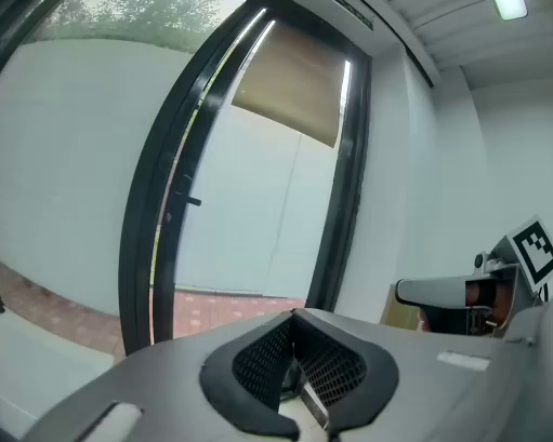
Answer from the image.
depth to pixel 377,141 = 792 mm
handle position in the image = 192,200
